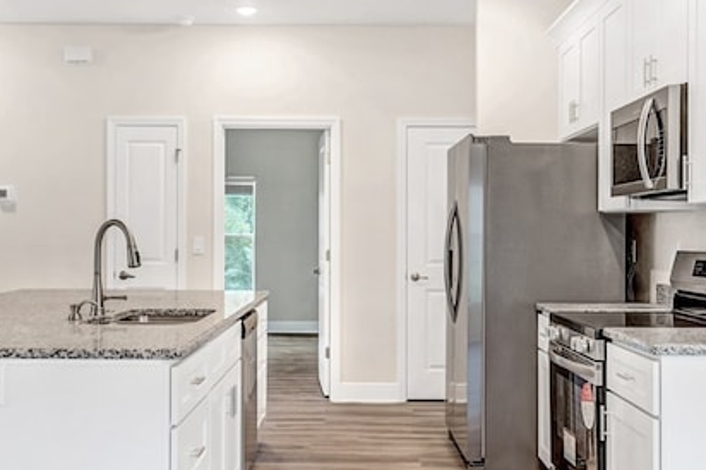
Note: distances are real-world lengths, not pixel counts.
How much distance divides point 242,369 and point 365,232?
2330 millimetres

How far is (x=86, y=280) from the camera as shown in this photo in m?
5.47

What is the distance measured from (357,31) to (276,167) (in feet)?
12.4

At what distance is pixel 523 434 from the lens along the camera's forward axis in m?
3.75

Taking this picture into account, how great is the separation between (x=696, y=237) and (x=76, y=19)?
4404 mm

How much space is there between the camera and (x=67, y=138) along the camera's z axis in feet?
18.1

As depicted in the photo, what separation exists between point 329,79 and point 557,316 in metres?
2.97

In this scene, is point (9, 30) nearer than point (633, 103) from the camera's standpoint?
No

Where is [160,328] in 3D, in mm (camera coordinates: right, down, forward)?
(-670, 324, 2577)

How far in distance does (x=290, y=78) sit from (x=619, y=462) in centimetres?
381

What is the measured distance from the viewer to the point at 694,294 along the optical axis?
10.3 ft

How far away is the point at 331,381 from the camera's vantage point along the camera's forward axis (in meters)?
5.58

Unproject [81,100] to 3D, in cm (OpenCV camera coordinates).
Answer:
(-202, -100, 550)

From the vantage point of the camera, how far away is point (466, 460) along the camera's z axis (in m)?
3.83

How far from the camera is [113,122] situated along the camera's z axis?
5.51 metres

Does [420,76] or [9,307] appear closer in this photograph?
[9,307]

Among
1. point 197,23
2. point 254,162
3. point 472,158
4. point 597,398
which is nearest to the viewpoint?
point 597,398

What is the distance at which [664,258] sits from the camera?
3633 mm

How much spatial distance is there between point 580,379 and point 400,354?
8.75 feet

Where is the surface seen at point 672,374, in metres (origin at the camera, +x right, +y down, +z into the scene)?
(0.99, 0.43, 2.32)

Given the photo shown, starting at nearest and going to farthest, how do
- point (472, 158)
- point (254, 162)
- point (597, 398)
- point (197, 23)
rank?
point (597, 398) < point (472, 158) < point (197, 23) < point (254, 162)

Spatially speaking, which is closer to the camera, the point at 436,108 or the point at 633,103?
the point at 633,103

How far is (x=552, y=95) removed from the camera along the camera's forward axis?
4.56m
